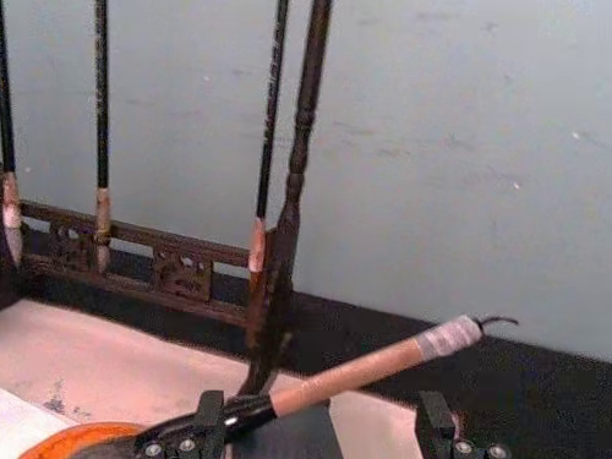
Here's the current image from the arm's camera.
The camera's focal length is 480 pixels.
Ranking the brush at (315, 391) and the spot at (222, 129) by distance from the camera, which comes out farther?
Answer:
The spot at (222, 129)
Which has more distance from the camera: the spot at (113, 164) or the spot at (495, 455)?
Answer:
The spot at (113, 164)
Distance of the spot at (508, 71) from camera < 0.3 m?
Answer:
Nope
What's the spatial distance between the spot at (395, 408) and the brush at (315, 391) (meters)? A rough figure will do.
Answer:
0.14 m
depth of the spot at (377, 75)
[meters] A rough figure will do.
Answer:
0.45 m
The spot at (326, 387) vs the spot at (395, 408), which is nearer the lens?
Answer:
The spot at (326, 387)
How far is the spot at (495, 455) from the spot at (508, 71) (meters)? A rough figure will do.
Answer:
0.38 m
